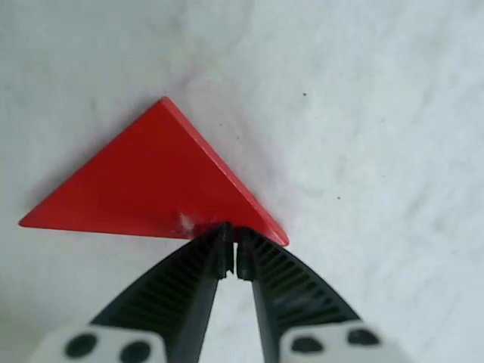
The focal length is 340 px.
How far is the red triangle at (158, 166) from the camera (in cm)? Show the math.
Actual span ≈ 4.8 cm
Opposite edges: (153, 236), (163, 98)
Span in the image = √((163 - 153)² + (236 - 98)²) = 138 px
Depth = focal length · actual span / span in the image = 340 · 4.8 / 138 = 11.8 cm
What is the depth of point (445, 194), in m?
0.129
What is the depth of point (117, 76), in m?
0.112
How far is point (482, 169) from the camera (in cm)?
12.7
